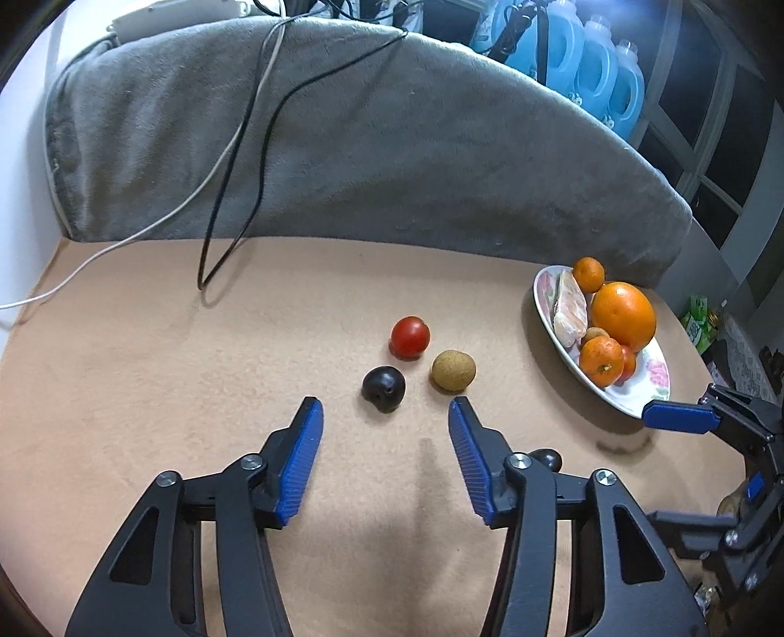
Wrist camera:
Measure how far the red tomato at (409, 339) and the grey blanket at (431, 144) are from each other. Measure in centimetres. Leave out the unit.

15.1

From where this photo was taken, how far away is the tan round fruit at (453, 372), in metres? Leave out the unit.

0.167

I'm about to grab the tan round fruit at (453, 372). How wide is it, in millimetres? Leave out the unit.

26

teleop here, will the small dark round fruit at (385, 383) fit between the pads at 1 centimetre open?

nope

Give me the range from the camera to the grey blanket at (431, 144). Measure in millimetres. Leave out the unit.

202

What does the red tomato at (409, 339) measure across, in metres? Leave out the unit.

0.024

